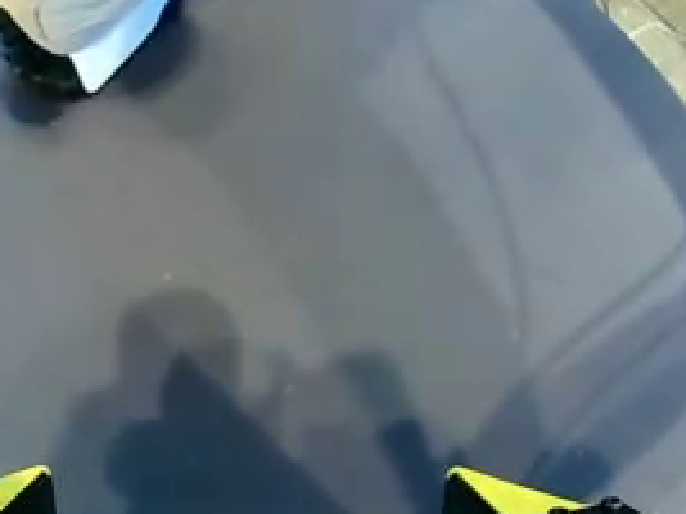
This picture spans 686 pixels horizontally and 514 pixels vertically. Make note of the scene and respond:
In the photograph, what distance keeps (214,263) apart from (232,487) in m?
0.136

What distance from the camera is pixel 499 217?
1.239ft

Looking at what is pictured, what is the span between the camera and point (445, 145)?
1.244ft

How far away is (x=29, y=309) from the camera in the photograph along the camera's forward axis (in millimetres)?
289

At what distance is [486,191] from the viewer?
0.380 m

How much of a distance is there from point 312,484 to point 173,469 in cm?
8.4

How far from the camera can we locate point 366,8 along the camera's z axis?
39.1 centimetres

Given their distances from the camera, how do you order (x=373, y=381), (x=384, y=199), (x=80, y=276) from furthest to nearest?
(x=384, y=199) → (x=373, y=381) → (x=80, y=276)

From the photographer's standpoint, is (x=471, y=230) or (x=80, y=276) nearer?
(x=80, y=276)

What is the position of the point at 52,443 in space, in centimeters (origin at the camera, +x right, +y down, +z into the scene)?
(-16.9, 11.2, 27.6)

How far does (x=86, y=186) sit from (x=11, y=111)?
0.272 feet

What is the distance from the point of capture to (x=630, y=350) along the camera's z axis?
0.386 meters

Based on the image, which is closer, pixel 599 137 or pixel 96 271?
pixel 96 271

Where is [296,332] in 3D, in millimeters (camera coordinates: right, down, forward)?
(-28, 46, 326)

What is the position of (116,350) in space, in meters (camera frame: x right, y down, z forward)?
(-0.132, 0.056, 0.298)

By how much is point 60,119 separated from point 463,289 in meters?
0.293

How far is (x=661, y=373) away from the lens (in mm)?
390

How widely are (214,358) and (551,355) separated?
23.3 centimetres

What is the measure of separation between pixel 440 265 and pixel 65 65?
27.8 cm

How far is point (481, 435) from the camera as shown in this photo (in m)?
0.341

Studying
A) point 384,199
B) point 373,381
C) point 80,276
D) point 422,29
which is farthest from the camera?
point 422,29

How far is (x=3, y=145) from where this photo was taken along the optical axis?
305mm

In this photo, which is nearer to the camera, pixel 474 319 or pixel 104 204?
pixel 104 204
